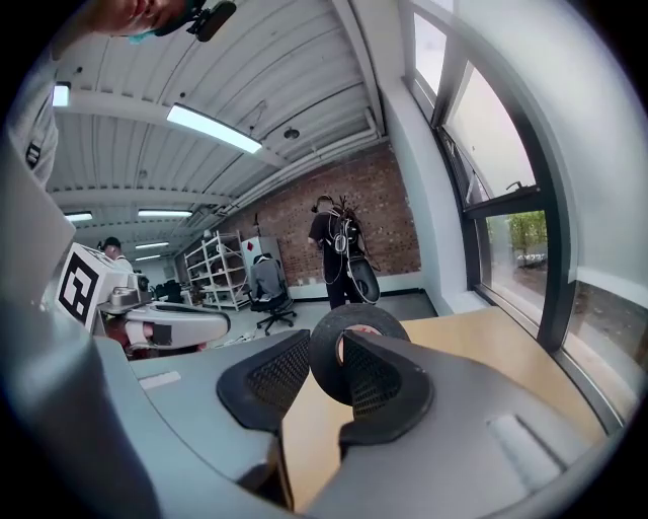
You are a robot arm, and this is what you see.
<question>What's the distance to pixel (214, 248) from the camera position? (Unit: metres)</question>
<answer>3.876</answer>
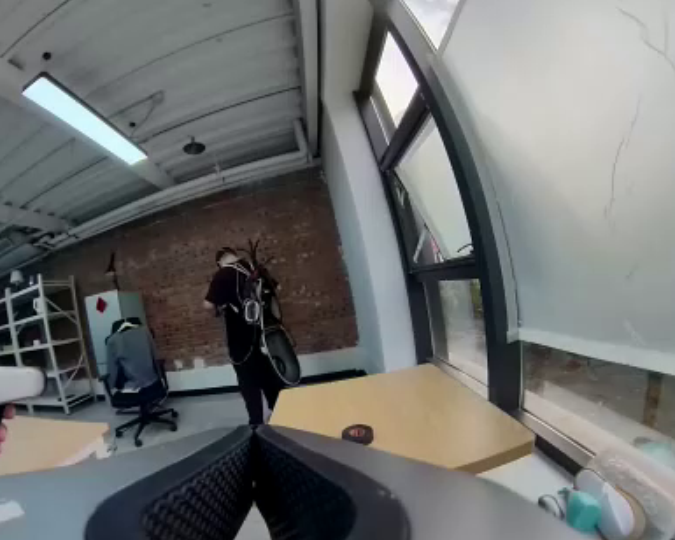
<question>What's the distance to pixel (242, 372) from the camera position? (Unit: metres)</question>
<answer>1.781</answer>
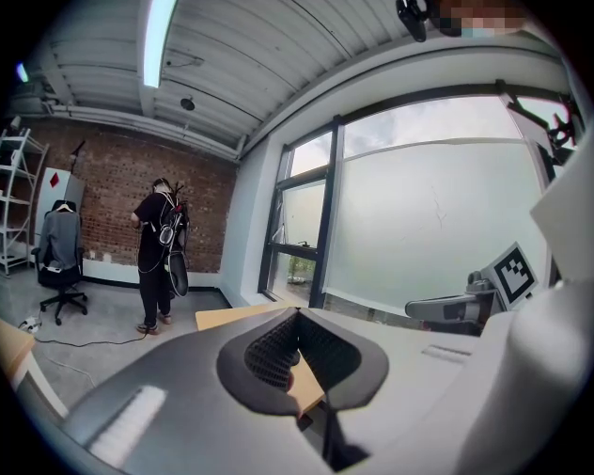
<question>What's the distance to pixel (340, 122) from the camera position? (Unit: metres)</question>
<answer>1.278</answer>
